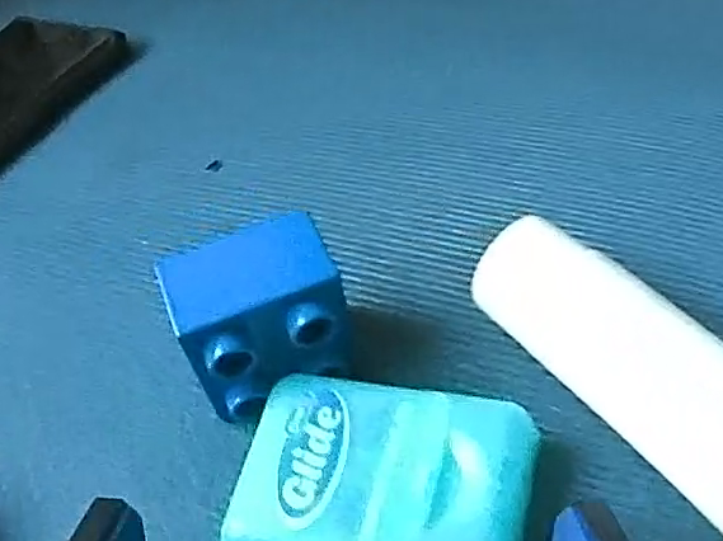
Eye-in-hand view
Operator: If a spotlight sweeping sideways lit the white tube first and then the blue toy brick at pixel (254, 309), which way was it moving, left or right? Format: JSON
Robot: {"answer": "left"}
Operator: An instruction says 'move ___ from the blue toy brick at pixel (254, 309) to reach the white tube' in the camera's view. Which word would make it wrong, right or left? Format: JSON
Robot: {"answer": "left"}
